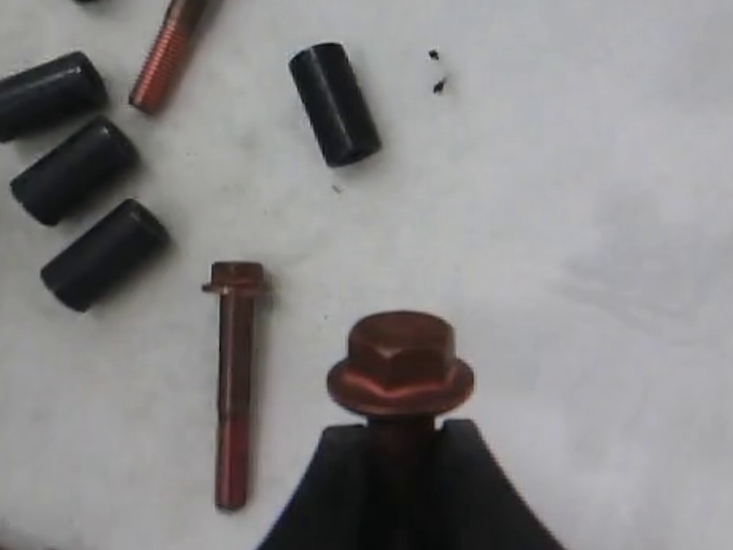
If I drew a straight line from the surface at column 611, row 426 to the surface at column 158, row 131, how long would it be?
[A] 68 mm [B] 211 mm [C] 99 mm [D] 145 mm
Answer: D
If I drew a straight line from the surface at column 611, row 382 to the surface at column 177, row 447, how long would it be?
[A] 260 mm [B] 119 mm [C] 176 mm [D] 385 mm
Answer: B
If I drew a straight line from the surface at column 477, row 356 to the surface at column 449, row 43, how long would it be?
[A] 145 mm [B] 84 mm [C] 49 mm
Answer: B
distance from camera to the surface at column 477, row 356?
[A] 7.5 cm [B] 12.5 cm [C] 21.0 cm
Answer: C
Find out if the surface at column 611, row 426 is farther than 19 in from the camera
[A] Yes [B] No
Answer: B
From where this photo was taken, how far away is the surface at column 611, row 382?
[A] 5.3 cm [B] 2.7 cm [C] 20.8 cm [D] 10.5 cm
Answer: C
